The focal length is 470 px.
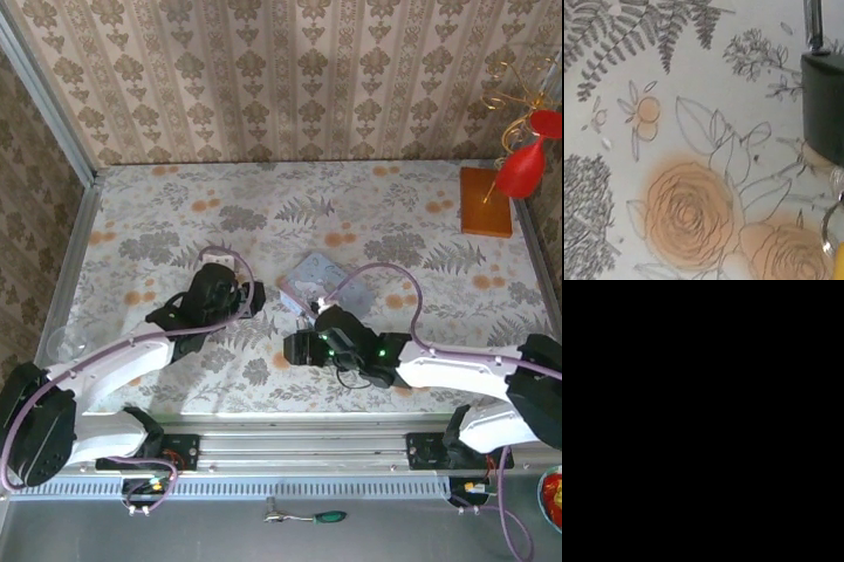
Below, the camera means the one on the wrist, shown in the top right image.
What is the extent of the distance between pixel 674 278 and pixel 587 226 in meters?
0.04

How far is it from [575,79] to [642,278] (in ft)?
0.29

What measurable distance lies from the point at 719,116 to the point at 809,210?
4.5cm

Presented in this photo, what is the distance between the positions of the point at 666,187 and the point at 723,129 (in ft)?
0.10

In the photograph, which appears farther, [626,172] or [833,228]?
[626,172]

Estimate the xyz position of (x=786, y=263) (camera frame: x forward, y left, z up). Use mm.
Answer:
(156, -26, -40)

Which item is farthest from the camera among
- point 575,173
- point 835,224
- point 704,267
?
point 575,173

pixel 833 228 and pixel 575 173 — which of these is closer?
pixel 833 228

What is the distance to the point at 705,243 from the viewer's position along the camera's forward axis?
17.0cm

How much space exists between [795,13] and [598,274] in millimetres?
127

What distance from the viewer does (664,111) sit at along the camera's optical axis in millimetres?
181

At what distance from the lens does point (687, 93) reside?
0.18 meters

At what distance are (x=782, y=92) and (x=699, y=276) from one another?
0.07 metres

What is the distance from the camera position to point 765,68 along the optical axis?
16.3 cm

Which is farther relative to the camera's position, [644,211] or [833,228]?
[644,211]

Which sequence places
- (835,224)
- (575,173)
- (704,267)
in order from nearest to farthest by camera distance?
(835,224) < (704,267) < (575,173)

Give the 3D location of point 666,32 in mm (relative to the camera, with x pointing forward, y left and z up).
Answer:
(183, 15, 43)

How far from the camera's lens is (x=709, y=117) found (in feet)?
0.56

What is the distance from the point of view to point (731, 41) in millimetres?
170

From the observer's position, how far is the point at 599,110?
197 mm

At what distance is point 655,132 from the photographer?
18.3 cm

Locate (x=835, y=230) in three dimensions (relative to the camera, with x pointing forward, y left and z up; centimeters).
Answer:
(15.0, -4.0, -2.8)

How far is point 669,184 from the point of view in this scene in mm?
179
